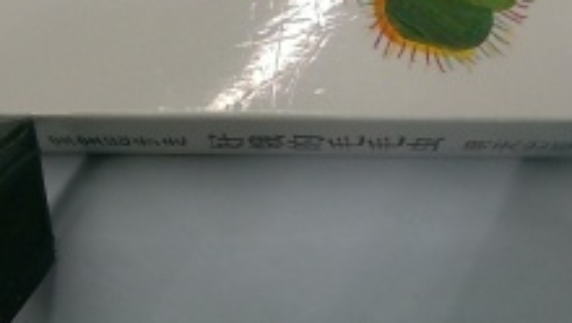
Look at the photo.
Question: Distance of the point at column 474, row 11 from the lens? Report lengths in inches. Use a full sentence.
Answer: From the viewpoint of this photo, the point at column 474, row 11 is 3.3 in away.

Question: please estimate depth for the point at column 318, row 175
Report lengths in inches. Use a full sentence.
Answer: The estimated depth of the point at column 318, row 175 from the camera is 4.0 in.

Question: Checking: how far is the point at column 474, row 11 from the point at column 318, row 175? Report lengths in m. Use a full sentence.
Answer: The estimated distance from the point at column 318, row 175 to the point at column 474, row 11 is 0.038 m.

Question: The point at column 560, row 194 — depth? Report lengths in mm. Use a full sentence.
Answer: Measured from the camera, the point at column 560, row 194 is 100 mm away.

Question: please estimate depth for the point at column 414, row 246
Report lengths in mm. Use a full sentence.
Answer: The distance between the lens and the point at column 414, row 246 is 96 mm.

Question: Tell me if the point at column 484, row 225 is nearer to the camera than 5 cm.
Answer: no

